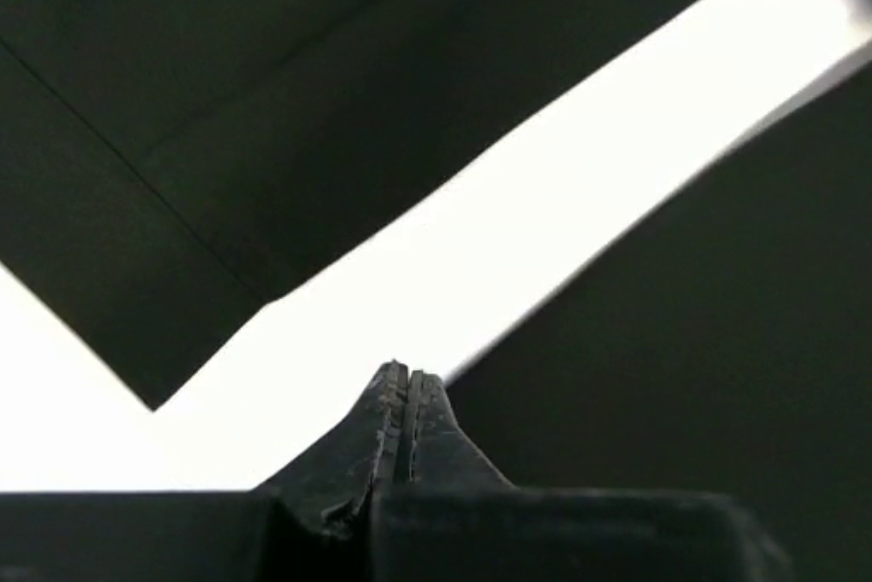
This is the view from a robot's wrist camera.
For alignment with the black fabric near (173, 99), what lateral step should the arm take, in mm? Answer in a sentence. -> Laterally, the black fabric near (173, 99) lies away from the gripper tips by 65 mm left.
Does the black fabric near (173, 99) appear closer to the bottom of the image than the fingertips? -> No.
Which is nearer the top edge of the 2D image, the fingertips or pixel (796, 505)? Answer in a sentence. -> The fingertips are closer to the top edge than pixel (796, 505).
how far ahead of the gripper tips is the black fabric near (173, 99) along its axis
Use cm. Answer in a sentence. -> The forward offset of the black fabric near (173, 99) from the gripper's fingertips along the gripper's pointing direction is 7.4 cm.
